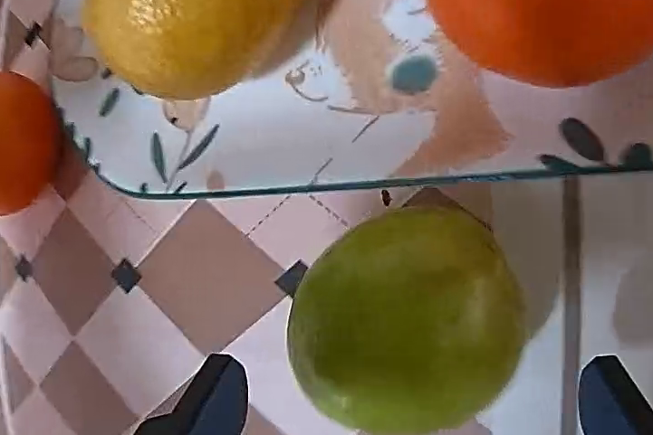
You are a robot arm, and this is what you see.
What would you say the width of the green apple at pixel (407,323) is?

about 5.6cm

How far is the green apple at pixel (407,323) from where the picture was taken?

about 11.5cm

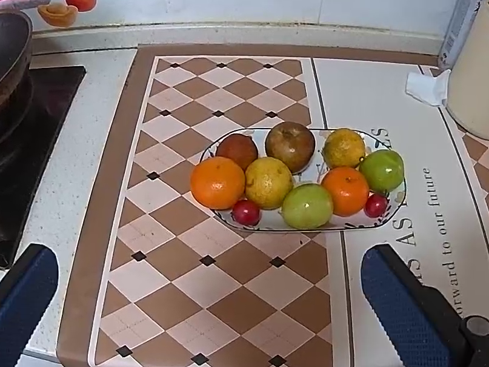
What would you say the width of the yellow fruit at pixel (266,176) is?

about 5.6cm

How far is the small red tomato at pixel (378,203) from where the picture was taken?

about 42.2cm

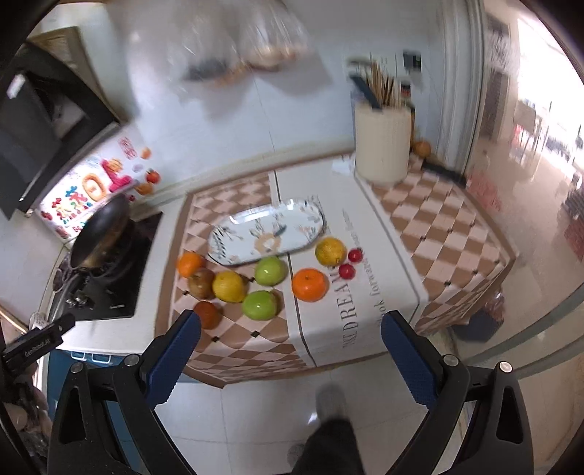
What would you say the width of the orange at pixel (309,282) is?

about 6.6cm

How far is the yellow fruit at pixel (331,251) from where the picture was taken?

about 42.4cm

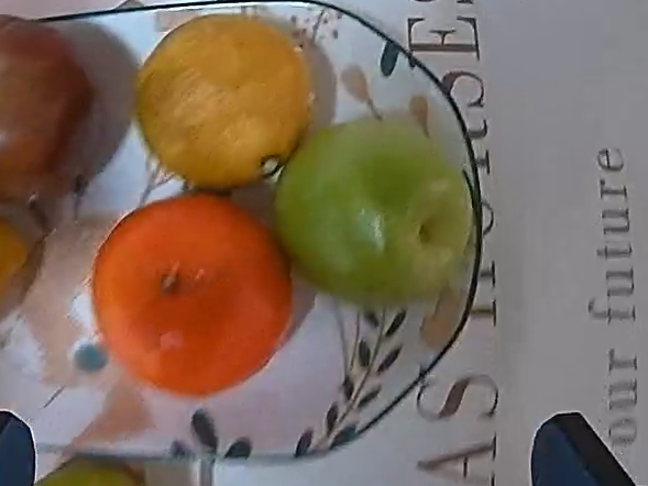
What would you say the width of the green fruit at pixel (373,208) is?

about 5.6cm

How far is the green fruit at pixel (373,208) from where the picture was taken?

about 18.1cm

